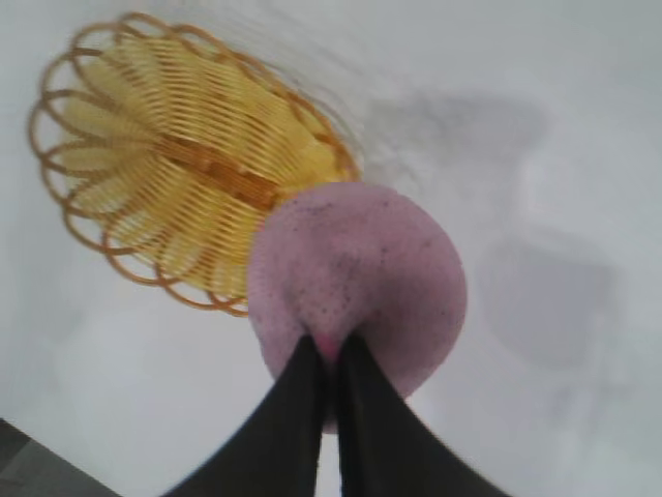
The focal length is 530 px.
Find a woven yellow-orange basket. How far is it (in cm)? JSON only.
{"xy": [184, 140], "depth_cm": 27.9}
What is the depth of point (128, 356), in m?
0.314
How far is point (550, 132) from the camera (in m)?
0.244
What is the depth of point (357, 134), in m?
0.264
